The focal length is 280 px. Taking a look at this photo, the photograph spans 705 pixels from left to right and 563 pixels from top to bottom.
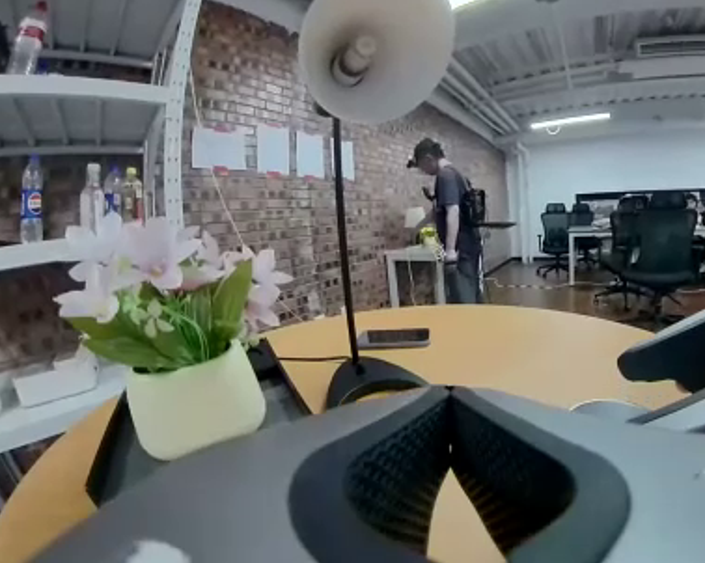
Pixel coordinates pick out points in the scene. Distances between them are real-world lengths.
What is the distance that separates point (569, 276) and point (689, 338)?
3780 millimetres

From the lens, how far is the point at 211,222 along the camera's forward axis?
1434 mm

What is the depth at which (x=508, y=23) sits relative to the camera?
150.6cm

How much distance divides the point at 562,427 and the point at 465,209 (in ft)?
6.061

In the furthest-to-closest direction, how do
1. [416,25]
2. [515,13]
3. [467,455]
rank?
[515,13], [416,25], [467,455]

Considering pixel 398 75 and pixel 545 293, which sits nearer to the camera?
pixel 398 75

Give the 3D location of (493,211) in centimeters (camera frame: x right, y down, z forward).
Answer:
(232.1, -117.4, 419.0)

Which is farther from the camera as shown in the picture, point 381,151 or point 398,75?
point 381,151

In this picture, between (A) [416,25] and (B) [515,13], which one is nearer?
(A) [416,25]

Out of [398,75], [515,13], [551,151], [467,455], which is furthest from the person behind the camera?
[551,151]

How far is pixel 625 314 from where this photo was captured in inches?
68.26

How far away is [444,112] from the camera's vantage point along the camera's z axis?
9.554 feet

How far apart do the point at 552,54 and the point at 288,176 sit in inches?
124.65

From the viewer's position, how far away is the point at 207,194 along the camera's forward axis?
4.608 feet

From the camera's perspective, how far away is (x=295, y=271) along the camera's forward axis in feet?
5.872

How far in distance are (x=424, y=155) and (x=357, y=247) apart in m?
0.830

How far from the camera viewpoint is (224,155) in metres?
1.430

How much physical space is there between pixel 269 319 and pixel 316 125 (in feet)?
5.991

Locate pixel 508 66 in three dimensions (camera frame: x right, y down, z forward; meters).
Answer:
(1.702, -2.612, 2.414)

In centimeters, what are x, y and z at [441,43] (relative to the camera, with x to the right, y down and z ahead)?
(6.7, -22.0, 19.7)

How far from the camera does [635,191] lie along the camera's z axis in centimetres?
274.3

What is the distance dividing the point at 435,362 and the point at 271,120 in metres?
1.684

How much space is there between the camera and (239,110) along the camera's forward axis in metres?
1.432
